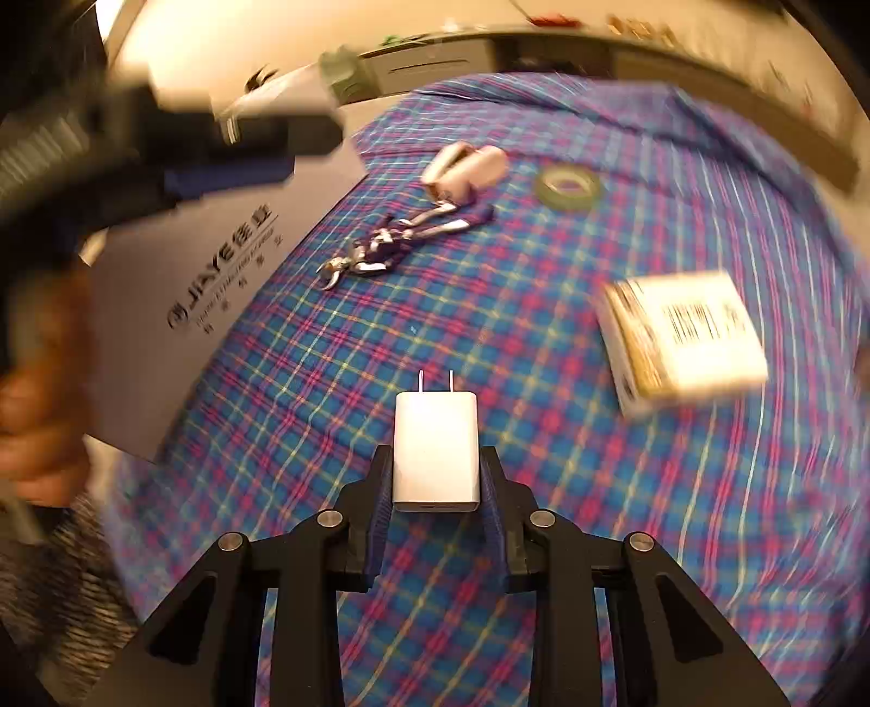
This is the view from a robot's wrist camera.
Taking its longest dimension, the white plug charger measures about 4.3 centimeters.
To grasp the white plug charger, the gripper must open about 3.0 centimeters.
From the viewpoint of this photo, the plaid cloth is 11.9 centimeters away.
The distance between the lens and the white plug charger is 11.4 centimeters.
